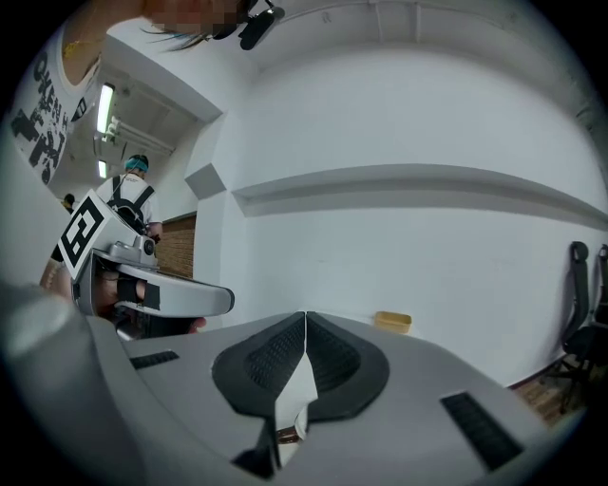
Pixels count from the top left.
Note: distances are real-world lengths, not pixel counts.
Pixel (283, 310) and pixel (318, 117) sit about 52.2 inches from each other.
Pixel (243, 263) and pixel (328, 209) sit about 30.1 inches from each other.
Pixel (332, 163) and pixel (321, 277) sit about 25.5 inches from each other.
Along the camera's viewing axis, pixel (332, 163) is 27.9 inches out.
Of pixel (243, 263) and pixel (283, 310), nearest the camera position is pixel (283, 310).
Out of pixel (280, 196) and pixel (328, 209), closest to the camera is pixel (328, 209).
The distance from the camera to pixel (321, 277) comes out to 32.8 inches.
